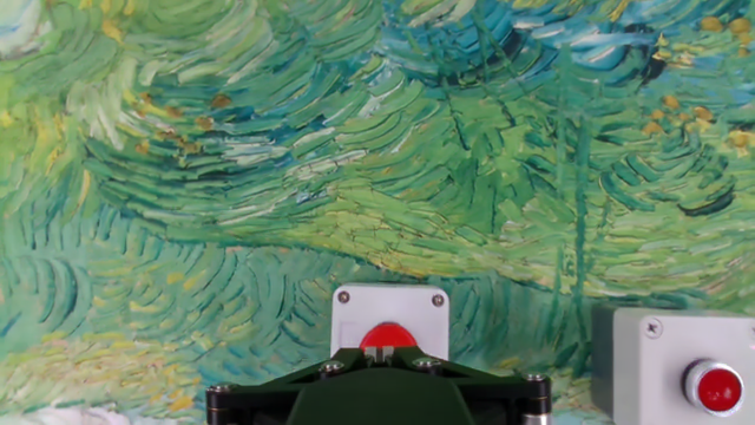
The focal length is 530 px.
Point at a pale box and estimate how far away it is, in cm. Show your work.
Position in the image: (389, 309)
Opposite edges: (332, 319), (449, 321)
Apparent size = sqrt((449 - 332)^2 + (321 - 319)^2) = 117 px
Actual size: about 7.1 cm
Depth = focal length * actual size / apparent size = 530 * 7.1 / 117 = 32.2 cm
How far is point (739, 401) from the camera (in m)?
0.29
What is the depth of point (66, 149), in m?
0.41
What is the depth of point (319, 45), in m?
0.40
